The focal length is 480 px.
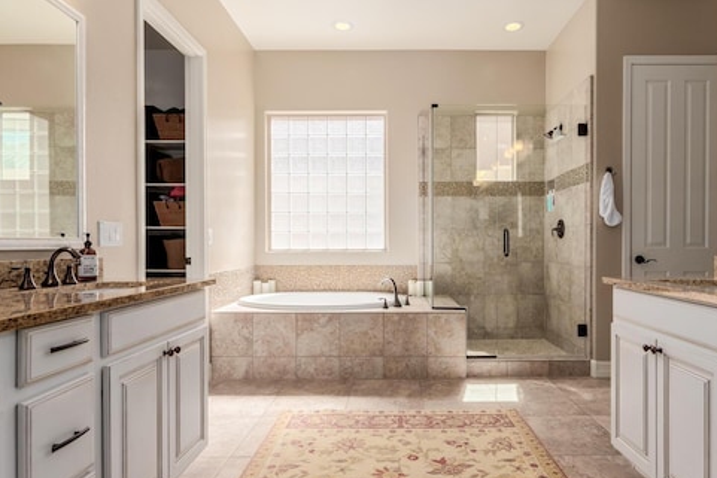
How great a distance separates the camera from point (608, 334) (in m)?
3.39

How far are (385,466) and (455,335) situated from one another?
4.98ft

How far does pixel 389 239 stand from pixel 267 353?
5.26ft

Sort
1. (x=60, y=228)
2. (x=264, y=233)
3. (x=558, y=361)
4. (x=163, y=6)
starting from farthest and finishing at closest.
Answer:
(x=264, y=233), (x=558, y=361), (x=163, y=6), (x=60, y=228)

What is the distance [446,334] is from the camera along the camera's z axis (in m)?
3.51

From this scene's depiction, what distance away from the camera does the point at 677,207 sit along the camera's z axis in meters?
3.25

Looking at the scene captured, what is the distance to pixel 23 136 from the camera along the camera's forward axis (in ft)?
5.89

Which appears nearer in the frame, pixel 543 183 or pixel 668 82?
pixel 668 82

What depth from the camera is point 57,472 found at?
1216 millimetres

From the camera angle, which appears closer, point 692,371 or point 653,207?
point 692,371

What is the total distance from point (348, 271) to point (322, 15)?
86.8 inches

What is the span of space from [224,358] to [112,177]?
68.7 inches

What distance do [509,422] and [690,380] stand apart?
1.32 meters

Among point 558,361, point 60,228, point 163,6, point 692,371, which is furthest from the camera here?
point 558,361

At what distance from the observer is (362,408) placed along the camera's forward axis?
291 cm

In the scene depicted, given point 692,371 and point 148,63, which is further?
point 148,63

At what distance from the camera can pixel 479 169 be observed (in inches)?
166

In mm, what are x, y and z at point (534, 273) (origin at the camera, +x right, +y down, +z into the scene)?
(1562, 304, 4105)

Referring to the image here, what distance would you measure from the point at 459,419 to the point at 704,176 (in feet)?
7.99

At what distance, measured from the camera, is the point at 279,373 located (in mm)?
3592

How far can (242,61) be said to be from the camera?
4224mm

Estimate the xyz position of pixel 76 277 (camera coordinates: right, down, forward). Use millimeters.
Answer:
(-1102, 154, 1966)

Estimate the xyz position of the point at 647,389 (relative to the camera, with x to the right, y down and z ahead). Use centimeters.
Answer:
(110, 57, 173)
